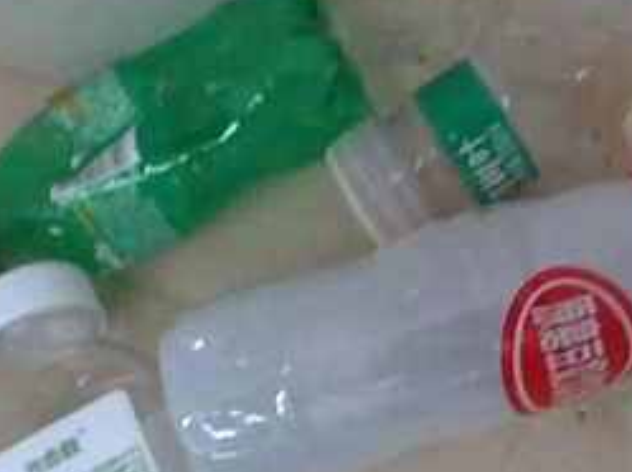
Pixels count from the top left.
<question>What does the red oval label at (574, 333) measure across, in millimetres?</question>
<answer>33 mm</answer>
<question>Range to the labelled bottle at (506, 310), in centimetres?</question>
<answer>24.1 cm</answer>
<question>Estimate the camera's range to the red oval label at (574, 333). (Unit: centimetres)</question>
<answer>23.8 cm</answer>
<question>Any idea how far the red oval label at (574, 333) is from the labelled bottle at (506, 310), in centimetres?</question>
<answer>1.7 cm</answer>
